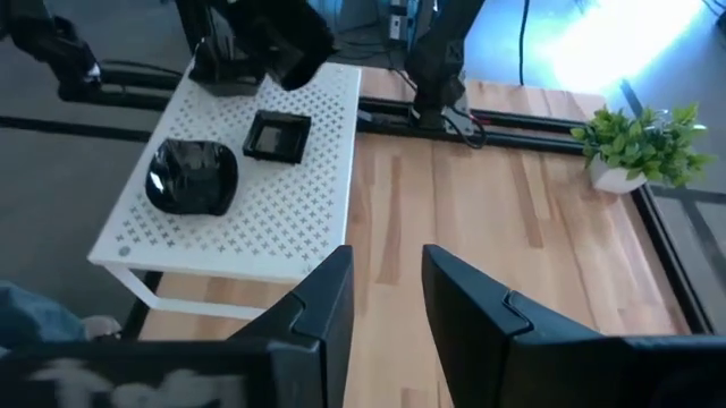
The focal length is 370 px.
Work out how far the spot at [461, 375] is from the camera's viewpoint.
Answer:
roughly 7.9 cm
From the camera, how far is the spot at [438, 78]?
Answer:
roughly 56.4 cm
is the spot at [166, 206] closer than 78 cm to the camera
(Y/N)
Answer:
Y
which is deeper the spot at [389, 329] or the spot at [708, 23]
Answer:
the spot at [708, 23]
Compute the norm of the vector from the spot at [708, 23] to the spot at [166, 206].
Answer:
roughly 401.8 cm
how far is the spot at [389, 329] from the spot at [461, 375] in real life
Answer:
roughly 41.4 cm
Is the spot at [226, 139] less than 20 cm from the camera? (Y/N)
Answer:
N
